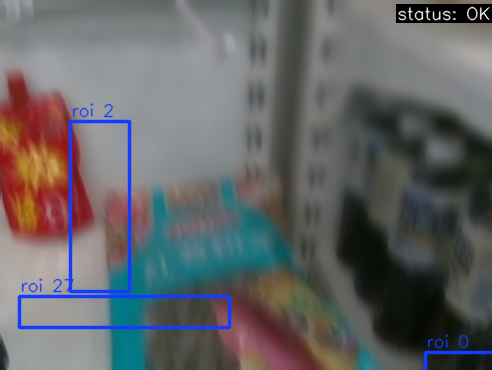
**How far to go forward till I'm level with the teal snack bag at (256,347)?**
24.1 centimetres

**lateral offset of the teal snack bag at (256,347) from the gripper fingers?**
right: 4.4 centimetres

